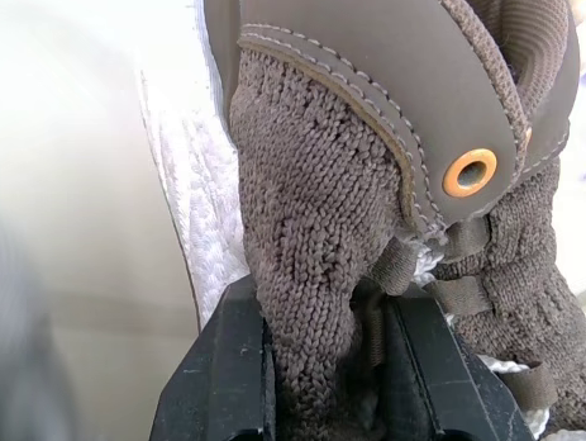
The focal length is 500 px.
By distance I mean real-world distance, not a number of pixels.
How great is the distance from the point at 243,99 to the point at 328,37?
0.015 m

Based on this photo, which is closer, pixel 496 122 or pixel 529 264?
pixel 496 122

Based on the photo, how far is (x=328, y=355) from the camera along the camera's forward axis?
6.8 cm

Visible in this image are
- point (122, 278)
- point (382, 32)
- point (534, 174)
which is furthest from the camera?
point (122, 278)

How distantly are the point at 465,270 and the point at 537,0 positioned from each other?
0.046 m

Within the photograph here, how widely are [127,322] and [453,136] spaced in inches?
4.19

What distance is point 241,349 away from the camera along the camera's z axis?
0.216 feet

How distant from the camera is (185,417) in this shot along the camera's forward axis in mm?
60

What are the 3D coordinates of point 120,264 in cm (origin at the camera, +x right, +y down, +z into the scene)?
(-5.2, 1.3, 14.8)

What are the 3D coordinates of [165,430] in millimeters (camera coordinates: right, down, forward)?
(-16, 25, 58)

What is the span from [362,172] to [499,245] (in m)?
0.041

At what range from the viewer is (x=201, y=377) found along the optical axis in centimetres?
6.4

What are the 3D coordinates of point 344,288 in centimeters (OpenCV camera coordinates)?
(0.7, 0.9, 6.8)

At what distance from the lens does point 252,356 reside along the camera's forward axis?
6.5 cm

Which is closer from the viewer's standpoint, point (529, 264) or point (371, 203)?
point (371, 203)

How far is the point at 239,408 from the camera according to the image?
58 millimetres

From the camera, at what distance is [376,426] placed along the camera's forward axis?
0.071 m

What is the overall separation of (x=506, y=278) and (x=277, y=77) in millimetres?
56

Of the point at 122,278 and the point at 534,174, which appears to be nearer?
the point at 534,174

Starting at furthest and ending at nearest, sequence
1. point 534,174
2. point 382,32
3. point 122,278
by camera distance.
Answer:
point 122,278 → point 534,174 → point 382,32

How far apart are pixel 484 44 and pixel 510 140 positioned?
0.041 ft

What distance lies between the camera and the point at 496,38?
7.5 centimetres

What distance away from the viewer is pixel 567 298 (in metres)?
0.094
